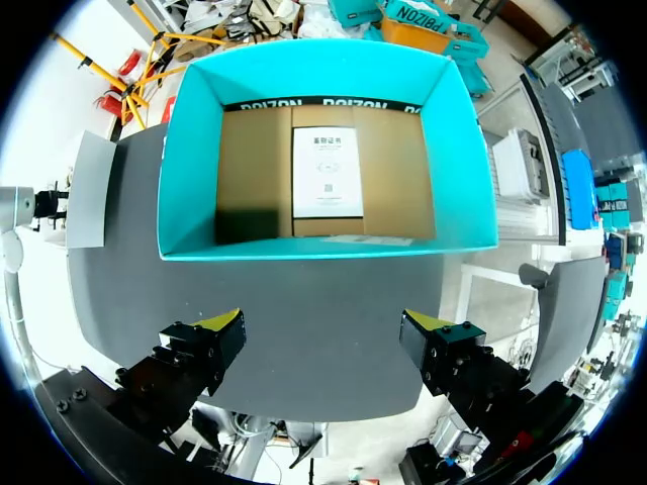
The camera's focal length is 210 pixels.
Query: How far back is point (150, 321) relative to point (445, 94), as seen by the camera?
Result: 105 millimeters farther.
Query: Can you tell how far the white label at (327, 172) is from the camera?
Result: I'd say 346 millimeters.
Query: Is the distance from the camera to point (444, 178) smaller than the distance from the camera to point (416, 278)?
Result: Yes
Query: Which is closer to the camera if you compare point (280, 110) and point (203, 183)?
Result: The nearer one is point (203, 183).
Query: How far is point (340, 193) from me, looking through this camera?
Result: It's 347 millimeters away.
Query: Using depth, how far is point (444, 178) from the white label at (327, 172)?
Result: It comes to 200 millimeters.
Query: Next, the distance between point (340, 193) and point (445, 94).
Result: roughly 252 millimeters
